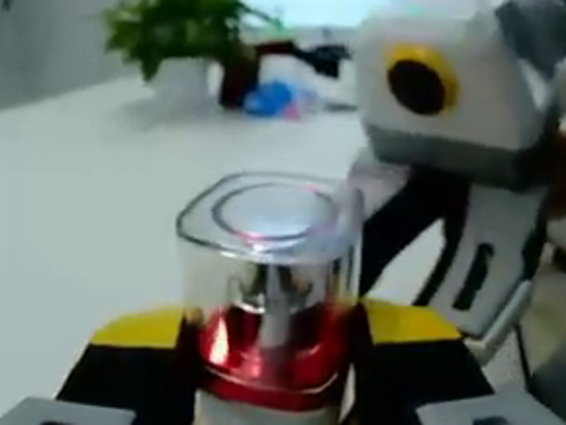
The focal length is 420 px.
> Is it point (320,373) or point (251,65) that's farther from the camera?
point (251,65)
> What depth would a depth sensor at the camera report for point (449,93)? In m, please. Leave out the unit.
0.124
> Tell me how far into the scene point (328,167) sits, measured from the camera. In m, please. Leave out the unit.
0.588
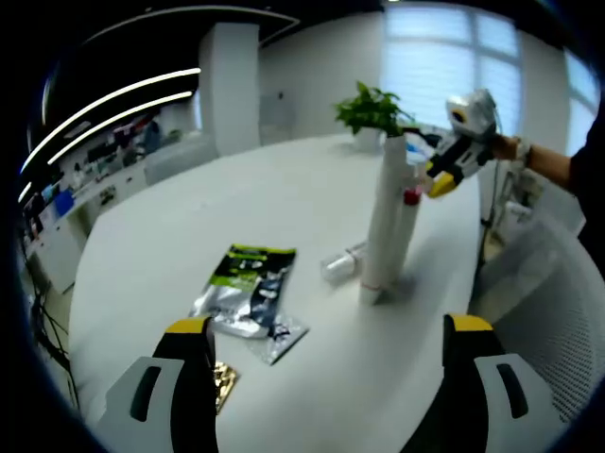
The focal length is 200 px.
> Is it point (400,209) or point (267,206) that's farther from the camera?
point (267,206)
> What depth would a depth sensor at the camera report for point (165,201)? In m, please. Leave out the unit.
0.514
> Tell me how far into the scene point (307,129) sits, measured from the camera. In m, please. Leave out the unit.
2.659
